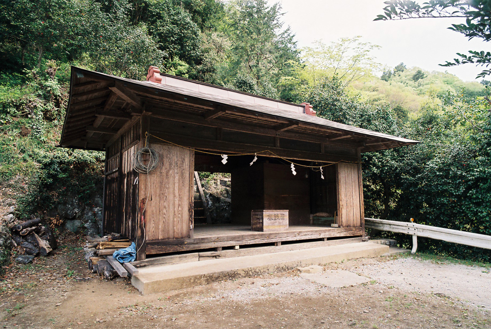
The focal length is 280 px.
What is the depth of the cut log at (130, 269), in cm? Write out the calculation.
Edge pixels: (124, 262), (137, 275)
Real span ≈ 31.8 cm
Span in pixels = sqrt((137 - 124)^2 + (275 - 262)^2) = 18 px
Depth = focal length * real span / span in pixels = 280 * 31.8 / 18 = 494.7 cm
